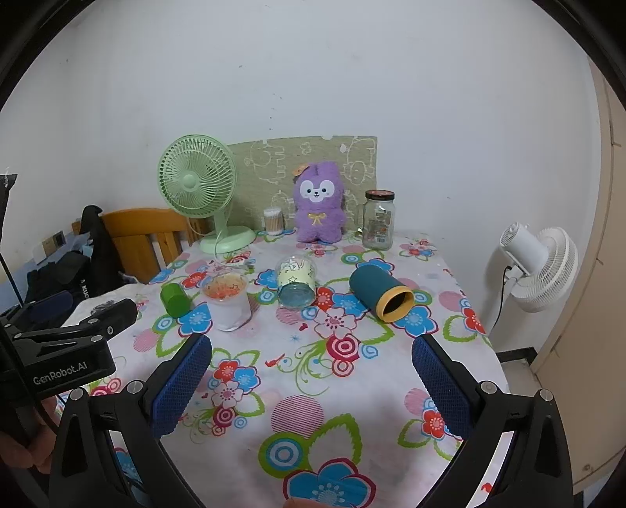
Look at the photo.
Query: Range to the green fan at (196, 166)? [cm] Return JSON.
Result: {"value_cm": 48.0}
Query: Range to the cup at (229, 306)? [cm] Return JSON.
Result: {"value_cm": 33.6}
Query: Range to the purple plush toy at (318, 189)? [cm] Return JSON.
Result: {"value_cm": 60.7}
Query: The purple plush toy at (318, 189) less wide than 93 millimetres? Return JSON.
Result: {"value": false}
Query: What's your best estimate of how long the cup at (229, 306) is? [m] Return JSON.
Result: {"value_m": 0.090}
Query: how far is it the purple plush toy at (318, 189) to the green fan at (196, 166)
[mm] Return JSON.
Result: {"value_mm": 313}
